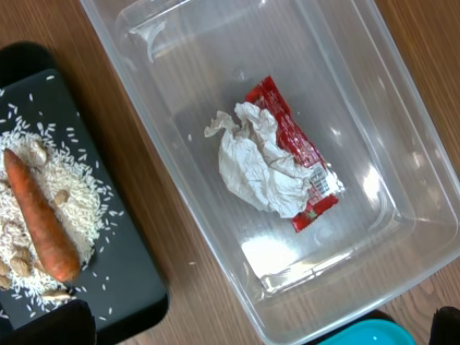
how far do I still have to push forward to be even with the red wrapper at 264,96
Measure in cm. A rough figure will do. 24 cm along the approach axis.
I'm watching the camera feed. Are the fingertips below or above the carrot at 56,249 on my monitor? The fingertips appear below the carrot at 56,249 in the picture.
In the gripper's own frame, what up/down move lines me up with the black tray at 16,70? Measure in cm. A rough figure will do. It's 3 cm up.
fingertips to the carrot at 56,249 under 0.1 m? No.
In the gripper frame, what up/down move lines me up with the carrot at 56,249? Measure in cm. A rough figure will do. The gripper should go 11 cm down.
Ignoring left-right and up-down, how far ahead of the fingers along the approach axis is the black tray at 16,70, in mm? Around 267 mm forward.
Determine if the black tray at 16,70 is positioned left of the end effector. Yes.
